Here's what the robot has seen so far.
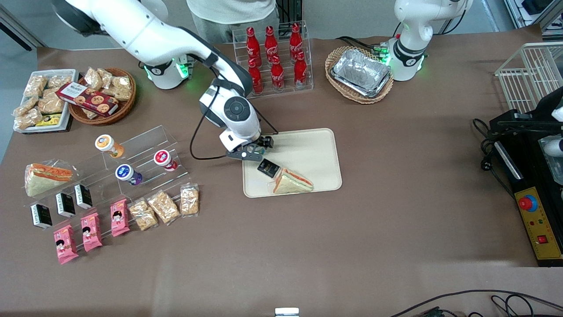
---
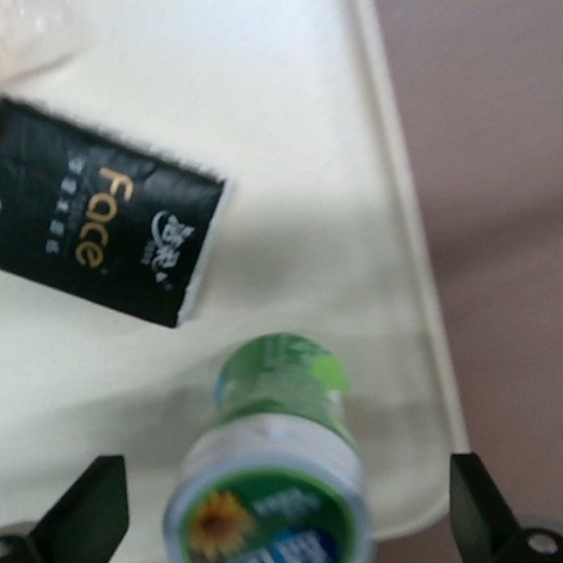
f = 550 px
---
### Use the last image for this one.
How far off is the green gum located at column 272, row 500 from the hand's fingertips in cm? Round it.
Straight-line range from the fingertips to the green gum located at column 272, row 500: 2 centimeters.

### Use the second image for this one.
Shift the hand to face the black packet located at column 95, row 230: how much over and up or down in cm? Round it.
For the TCP to aim directly at the black packet located at column 95, row 230, the required in-plane correction is 6 centimeters to the left and 6 centimeters up.

